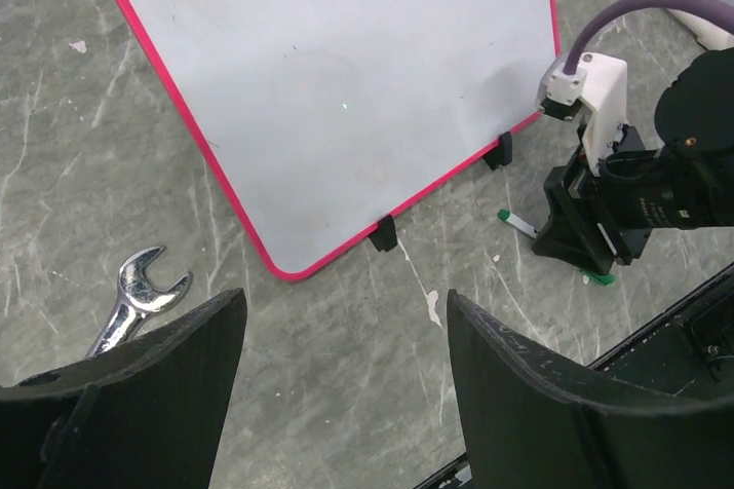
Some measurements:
[request] What's the distance between the gripper's fingertips and the whiteboard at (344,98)? Answer in a sentence.
[reply] I'd put it at 208 mm.
